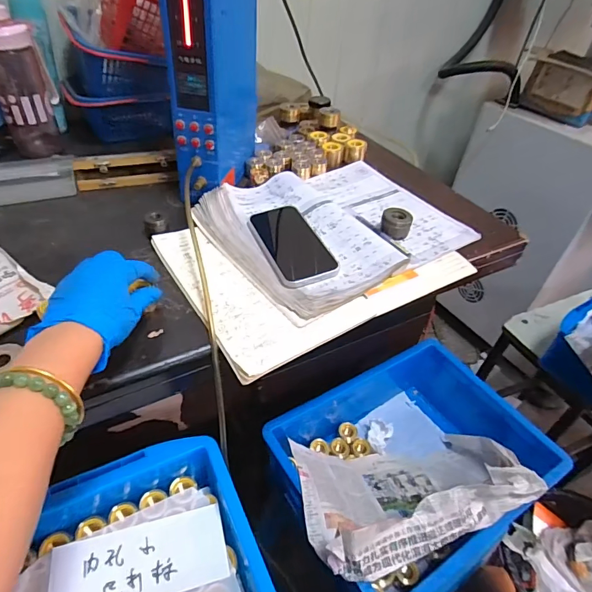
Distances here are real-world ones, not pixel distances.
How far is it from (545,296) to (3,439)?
129.4 centimetres

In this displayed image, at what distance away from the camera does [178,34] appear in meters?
0.47

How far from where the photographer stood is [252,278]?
0.50 meters

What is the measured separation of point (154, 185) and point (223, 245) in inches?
7.89

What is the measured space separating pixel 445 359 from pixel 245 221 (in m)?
0.40

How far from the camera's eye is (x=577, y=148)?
0.95m

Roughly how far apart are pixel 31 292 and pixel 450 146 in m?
1.43

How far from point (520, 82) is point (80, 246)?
1087 mm

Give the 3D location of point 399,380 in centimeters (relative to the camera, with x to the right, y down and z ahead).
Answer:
(18.7, 15.3, 76.4)

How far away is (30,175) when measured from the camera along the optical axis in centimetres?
66.0

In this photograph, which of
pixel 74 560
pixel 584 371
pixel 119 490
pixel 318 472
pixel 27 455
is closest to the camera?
pixel 27 455

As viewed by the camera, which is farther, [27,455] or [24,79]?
[24,79]

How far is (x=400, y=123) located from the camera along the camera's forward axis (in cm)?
122.9

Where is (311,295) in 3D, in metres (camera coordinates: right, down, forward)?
(0.016, -0.001, 0.468)

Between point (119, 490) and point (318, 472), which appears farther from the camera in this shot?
point (318, 472)

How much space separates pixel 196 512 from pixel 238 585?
8.1 cm

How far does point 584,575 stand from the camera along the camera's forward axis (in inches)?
30.60

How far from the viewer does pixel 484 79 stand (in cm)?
132.3

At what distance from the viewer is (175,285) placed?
0.49 meters

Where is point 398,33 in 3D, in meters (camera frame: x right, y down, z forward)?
(0.258, -0.661, 1.046)

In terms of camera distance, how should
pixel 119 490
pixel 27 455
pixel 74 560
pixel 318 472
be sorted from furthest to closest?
pixel 318 472, pixel 119 490, pixel 74 560, pixel 27 455

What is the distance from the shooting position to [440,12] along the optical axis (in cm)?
104.5

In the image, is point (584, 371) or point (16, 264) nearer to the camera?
point (16, 264)
